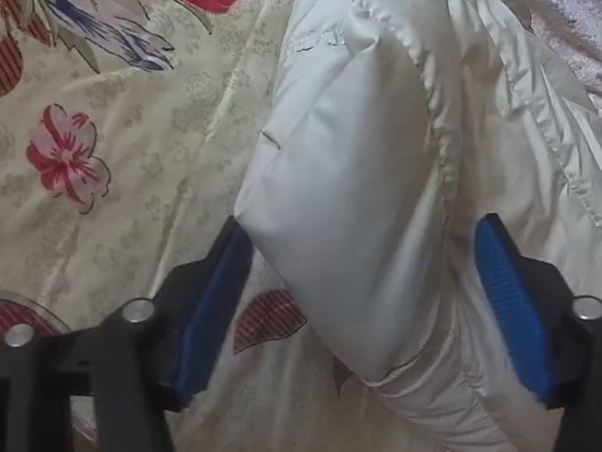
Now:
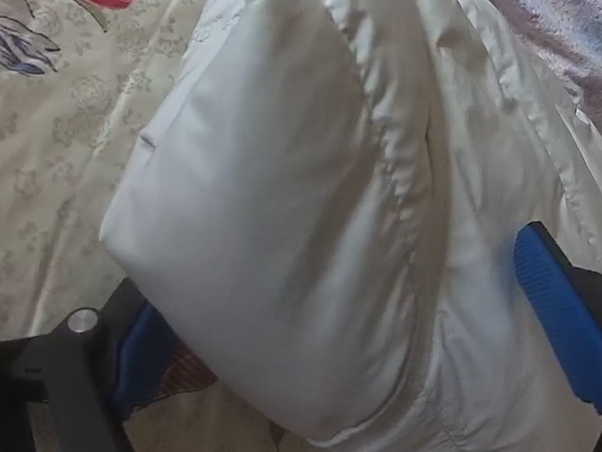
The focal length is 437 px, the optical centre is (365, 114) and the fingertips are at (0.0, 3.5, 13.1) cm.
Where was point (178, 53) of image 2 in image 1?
[271, 54]
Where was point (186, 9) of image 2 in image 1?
[274, 15]
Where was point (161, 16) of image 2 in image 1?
[254, 21]
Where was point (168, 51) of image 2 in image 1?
[262, 52]
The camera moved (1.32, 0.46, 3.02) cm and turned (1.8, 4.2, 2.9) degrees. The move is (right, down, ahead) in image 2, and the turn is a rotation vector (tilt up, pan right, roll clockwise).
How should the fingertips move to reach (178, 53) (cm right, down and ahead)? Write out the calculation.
Match in image 1: (271, 54)
Lens distortion: too large to triangulate
Depth by eye ≈ 14.5 cm
Right of the camera ≈ -6.7 cm
Down from the camera ≈ -2.2 cm
Offset = (right, down, depth) - fingertips = (-6.7, -2.2, 14.5) - (0.0, 3.5, 13.1) = (-6.7, -5.7, 1.4) cm
Between the fingers? no
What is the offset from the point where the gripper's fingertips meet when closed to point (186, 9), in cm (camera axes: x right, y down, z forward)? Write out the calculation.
Match in image 1: (274, 15)
Lens distortion: too large to triangulate
Depth by eye ≈ 15.4 cm
Right of the camera ≈ -6.9 cm
Down from the camera ≈ -4.0 cm
Offset = (right, down, depth) - fingertips = (-6.9, -4.0, 15.4) - (0.0, 3.5, 13.1) = (-6.9, -7.5, 2.3) cm
Between the fingers? no
